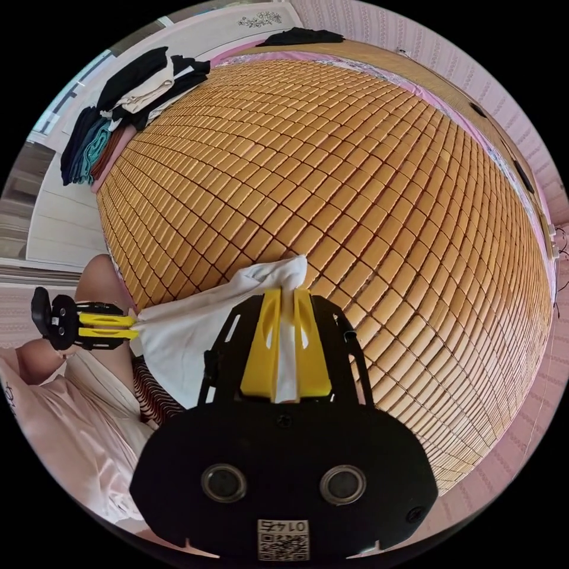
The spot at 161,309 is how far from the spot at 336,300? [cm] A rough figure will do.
21 cm
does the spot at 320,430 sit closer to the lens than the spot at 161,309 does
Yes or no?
Yes
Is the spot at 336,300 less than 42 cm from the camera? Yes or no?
Yes
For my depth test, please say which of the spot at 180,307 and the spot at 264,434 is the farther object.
The spot at 180,307
